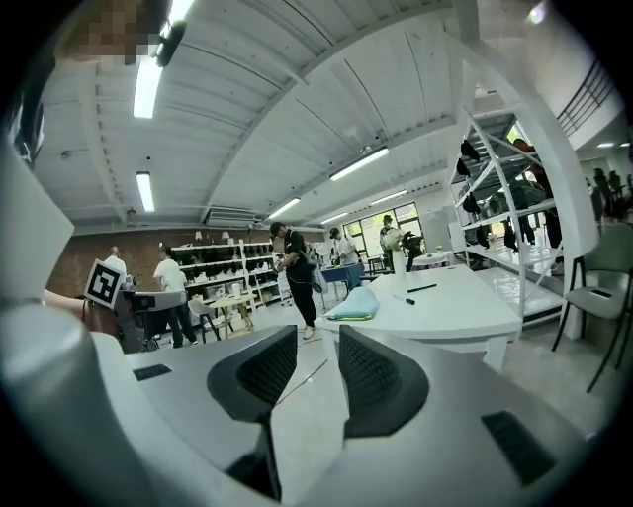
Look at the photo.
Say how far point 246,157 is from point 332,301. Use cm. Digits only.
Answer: 334
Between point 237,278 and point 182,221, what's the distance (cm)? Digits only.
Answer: 238
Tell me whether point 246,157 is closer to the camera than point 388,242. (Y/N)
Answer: N.
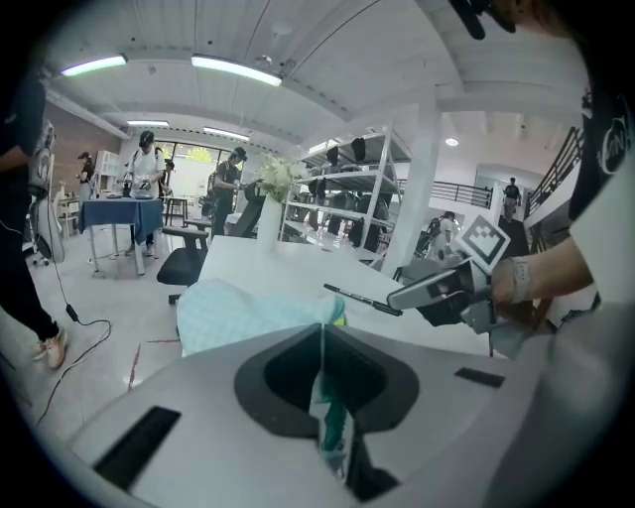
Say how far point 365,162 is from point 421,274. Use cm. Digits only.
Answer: 167
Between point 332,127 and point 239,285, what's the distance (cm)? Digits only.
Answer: 354
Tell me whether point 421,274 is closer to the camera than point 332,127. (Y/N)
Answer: Y.
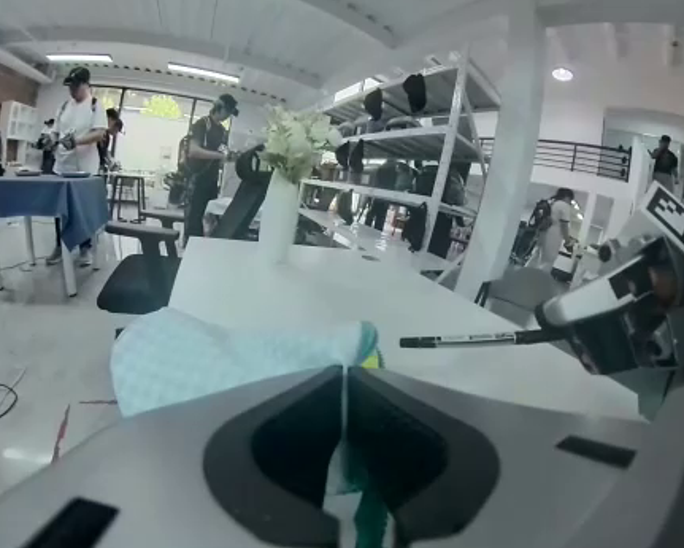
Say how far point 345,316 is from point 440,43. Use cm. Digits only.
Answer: 286
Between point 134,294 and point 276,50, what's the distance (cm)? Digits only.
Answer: 381
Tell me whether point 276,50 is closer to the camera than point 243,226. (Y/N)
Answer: N.
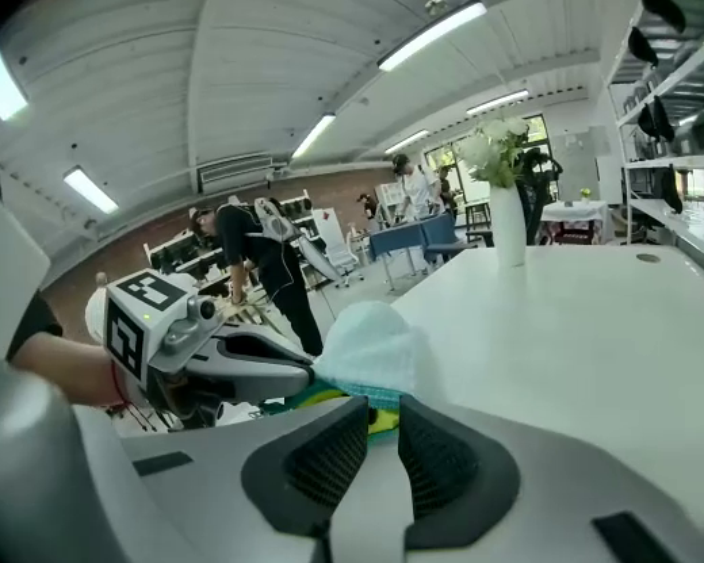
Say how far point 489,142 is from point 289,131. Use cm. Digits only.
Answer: 381
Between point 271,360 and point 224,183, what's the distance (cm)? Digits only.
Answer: 435
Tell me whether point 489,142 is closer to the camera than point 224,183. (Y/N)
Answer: Y.
